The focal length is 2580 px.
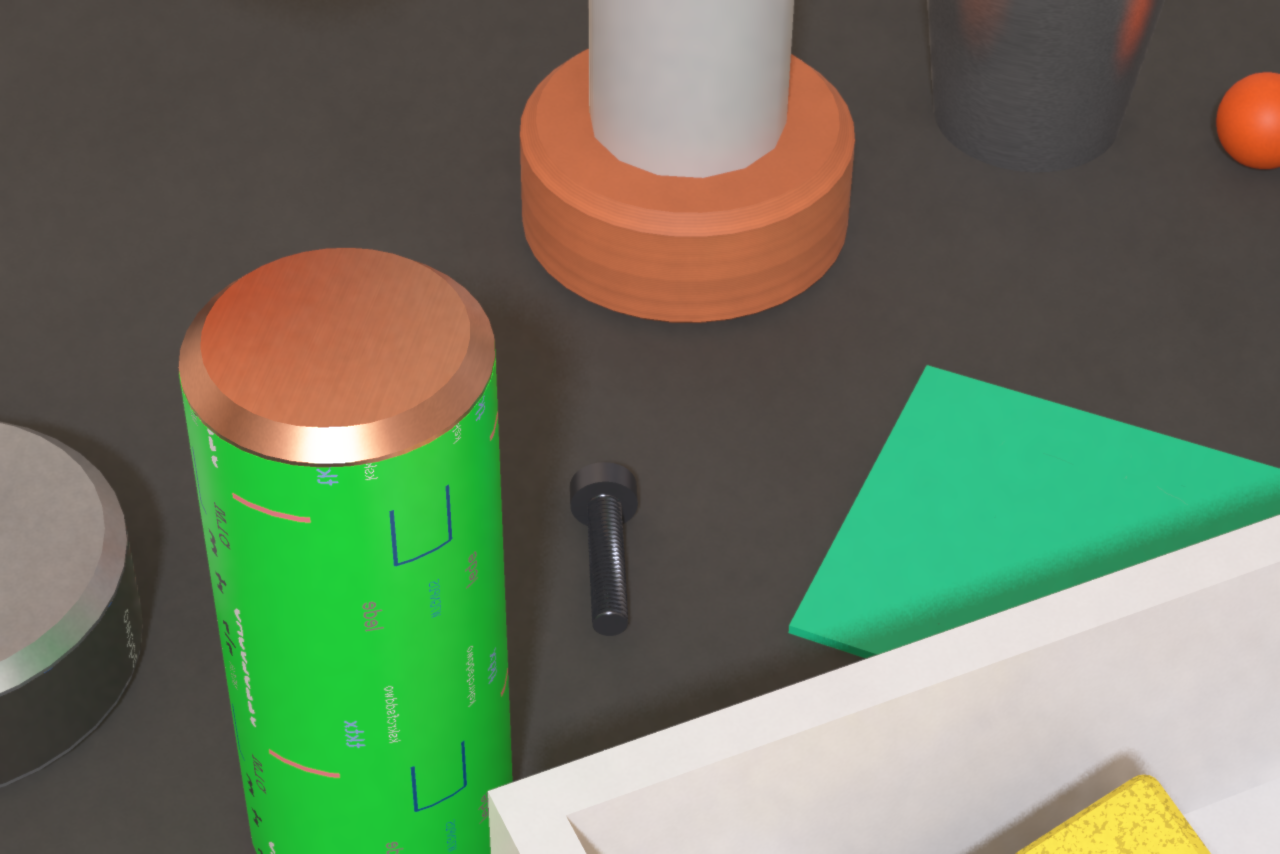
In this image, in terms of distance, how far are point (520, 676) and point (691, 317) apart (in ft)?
0.383

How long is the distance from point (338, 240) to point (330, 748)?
0.219m

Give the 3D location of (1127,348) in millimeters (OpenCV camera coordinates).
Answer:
(119, -19, 631)

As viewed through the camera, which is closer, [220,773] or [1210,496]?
[220,773]

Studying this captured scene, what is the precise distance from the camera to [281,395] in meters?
0.421

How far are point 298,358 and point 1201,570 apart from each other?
0.171m

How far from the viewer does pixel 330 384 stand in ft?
1.388

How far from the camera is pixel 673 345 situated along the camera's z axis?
63.0 centimetres

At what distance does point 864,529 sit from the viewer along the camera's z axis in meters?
0.583

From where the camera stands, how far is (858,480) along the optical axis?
0.597 meters

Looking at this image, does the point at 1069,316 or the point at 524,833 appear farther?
the point at 1069,316

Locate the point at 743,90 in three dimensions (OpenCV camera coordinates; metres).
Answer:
(0.024, -0.079, 0.607)

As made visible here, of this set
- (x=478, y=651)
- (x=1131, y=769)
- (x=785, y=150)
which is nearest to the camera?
(x=478, y=651)

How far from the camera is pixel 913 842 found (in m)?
0.487

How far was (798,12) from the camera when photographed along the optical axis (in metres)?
0.731

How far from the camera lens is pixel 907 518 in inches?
23.04

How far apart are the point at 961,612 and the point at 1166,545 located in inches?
2.05

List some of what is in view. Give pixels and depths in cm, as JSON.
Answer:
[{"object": "can", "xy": [355, 550], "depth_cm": 43.0}]
